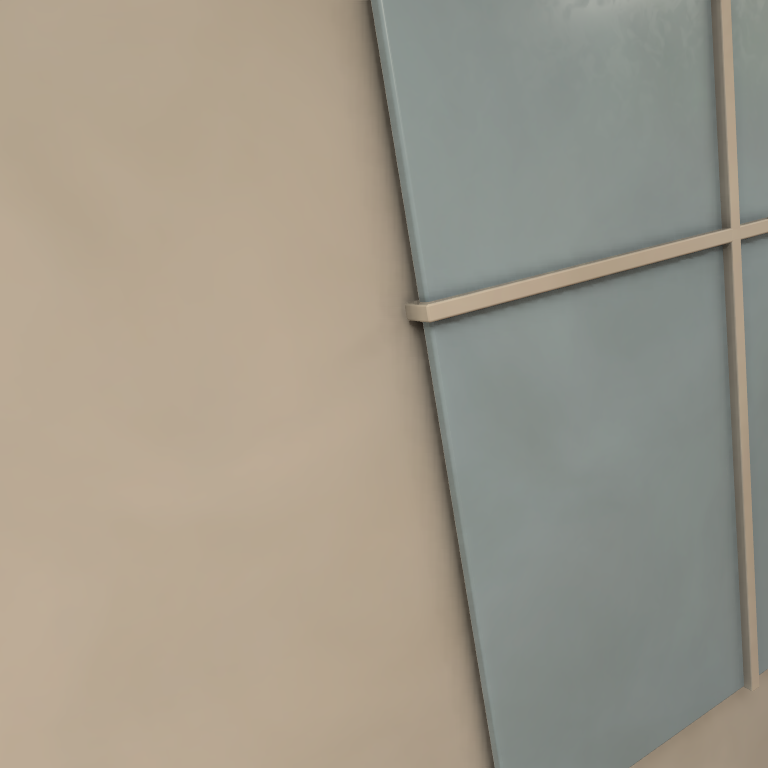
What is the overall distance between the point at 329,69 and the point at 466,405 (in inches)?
15.16

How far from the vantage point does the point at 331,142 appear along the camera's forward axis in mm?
678

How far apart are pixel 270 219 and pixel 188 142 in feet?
0.33

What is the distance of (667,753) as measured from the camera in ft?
3.58

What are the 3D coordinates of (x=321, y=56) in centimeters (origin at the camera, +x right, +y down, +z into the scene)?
(-6.3, -32.8, 66.1)

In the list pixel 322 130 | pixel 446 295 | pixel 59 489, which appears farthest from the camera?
pixel 446 295

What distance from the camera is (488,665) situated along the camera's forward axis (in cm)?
83.1

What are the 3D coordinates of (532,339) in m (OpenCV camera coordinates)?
(0.178, -0.053, 0.792)

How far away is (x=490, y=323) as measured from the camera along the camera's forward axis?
2.494 ft

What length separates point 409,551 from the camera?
794 mm

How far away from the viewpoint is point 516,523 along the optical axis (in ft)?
2.69

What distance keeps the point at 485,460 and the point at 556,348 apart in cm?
16.5

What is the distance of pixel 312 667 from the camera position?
2.470 feet

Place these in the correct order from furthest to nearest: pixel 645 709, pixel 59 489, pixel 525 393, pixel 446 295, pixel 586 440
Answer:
pixel 645 709, pixel 586 440, pixel 525 393, pixel 446 295, pixel 59 489

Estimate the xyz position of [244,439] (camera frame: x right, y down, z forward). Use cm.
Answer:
(-14.3, 5.7, 67.8)

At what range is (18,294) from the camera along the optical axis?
567 millimetres

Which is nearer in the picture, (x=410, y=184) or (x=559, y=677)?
(x=410, y=184)

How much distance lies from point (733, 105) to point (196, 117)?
702 mm

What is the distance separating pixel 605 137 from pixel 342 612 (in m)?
0.65

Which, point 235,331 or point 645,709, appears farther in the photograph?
point 645,709

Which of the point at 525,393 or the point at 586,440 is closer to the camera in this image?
the point at 525,393

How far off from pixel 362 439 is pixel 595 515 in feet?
1.17

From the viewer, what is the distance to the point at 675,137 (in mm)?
857
